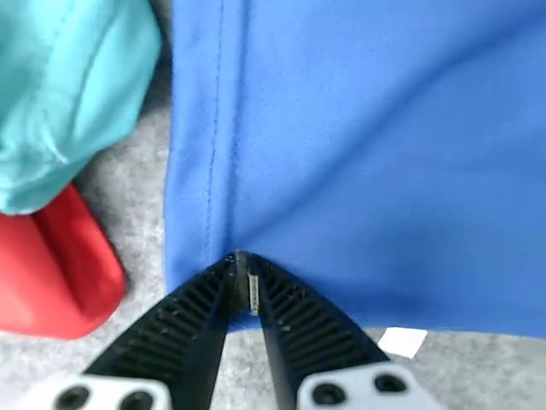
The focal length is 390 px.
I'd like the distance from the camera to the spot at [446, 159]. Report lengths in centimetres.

About 11.7cm

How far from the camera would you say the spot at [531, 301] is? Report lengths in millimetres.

About 126mm

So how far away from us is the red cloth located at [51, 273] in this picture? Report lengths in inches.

About 4.3in

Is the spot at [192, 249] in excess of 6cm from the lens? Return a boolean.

True

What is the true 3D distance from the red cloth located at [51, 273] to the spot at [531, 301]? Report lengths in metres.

About 0.149m

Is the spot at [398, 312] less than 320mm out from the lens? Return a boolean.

True

